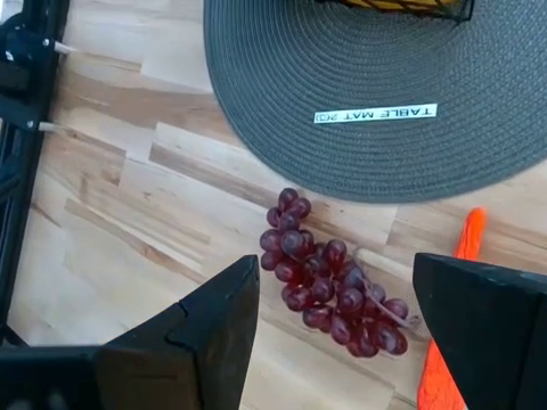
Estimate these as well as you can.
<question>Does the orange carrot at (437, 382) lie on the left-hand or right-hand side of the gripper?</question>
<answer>For the orange carrot at (437, 382), it's right.</answer>
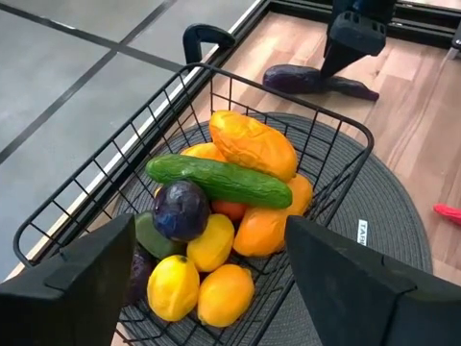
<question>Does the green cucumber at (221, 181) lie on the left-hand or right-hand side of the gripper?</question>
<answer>For the green cucumber at (221, 181), it's right.</answer>
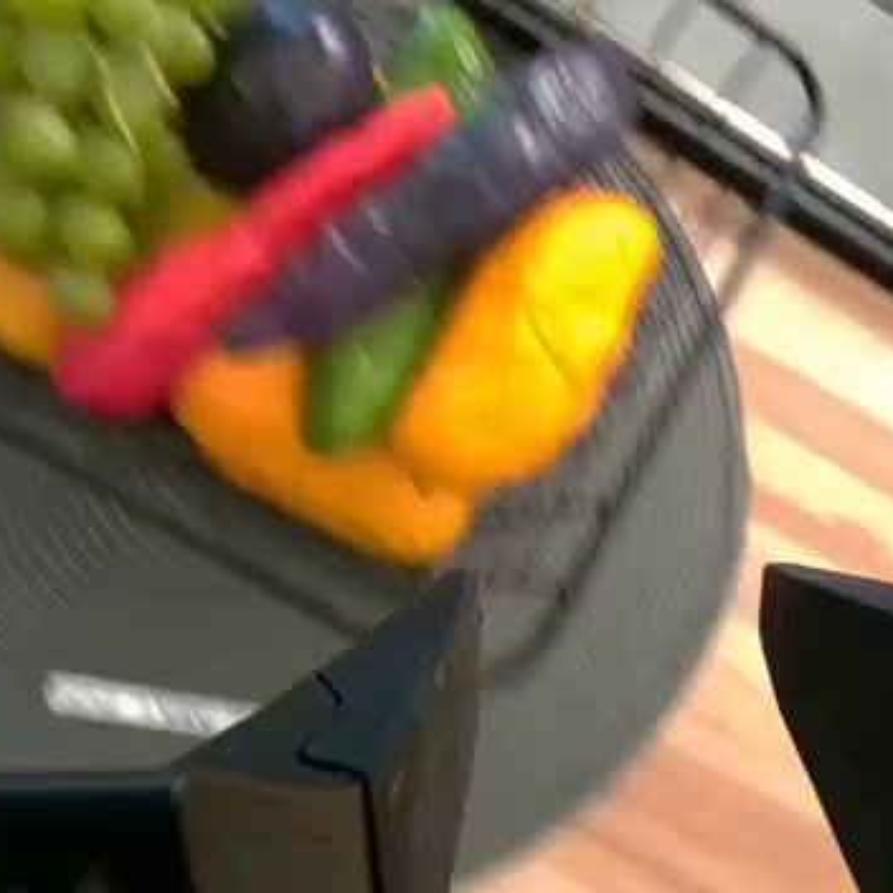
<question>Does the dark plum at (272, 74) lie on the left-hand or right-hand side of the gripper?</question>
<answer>For the dark plum at (272, 74), it's left.</answer>
